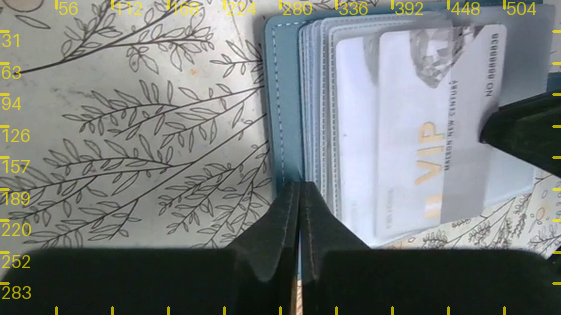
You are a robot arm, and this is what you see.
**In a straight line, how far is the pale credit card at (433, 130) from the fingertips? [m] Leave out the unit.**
0.06

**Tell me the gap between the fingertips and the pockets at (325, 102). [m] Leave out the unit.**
0.03

